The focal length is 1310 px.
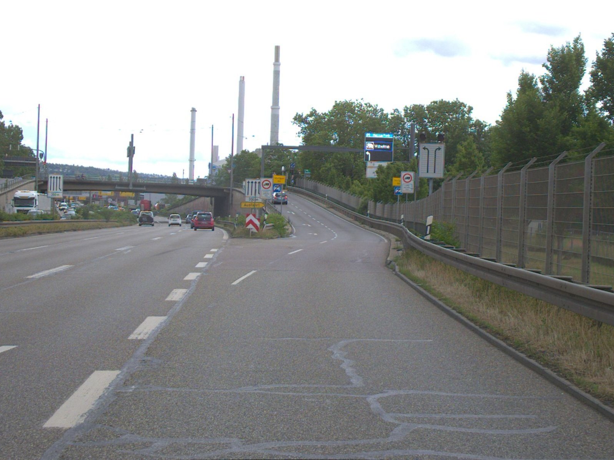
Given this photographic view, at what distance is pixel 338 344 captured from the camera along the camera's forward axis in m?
14.4

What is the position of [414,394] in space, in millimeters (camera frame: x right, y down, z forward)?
(863, 1315, 10585)

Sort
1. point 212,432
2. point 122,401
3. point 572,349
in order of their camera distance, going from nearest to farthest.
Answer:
point 212,432 < point 122,401 < point 572,349

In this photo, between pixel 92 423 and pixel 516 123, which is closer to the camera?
pixel 92 423

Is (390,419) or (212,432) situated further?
(390,419)

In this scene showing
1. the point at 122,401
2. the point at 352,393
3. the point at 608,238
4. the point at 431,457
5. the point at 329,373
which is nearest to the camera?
the point at 431,457

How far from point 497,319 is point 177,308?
5.17 meters

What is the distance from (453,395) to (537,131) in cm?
2418

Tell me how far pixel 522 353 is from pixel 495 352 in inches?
23.5

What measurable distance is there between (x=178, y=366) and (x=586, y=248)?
765 centimetres

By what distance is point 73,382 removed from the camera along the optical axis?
11.0m

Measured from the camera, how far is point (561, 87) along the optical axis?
3484cm

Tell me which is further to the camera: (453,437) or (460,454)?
(453,437)

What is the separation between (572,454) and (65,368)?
216 inches

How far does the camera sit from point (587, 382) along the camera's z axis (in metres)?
10.8

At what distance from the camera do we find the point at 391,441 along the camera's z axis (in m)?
8.30

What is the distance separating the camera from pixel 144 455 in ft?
25.5

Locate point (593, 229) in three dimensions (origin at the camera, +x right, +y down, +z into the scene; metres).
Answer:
(3.77, 0.00, 17.40)

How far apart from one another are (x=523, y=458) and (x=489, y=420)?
144 cm

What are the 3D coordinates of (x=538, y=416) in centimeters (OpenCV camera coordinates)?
(167, 134, 953)

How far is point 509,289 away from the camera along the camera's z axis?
61.1 feet

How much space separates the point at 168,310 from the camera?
1870cm

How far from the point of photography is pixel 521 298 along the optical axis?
18.0 m
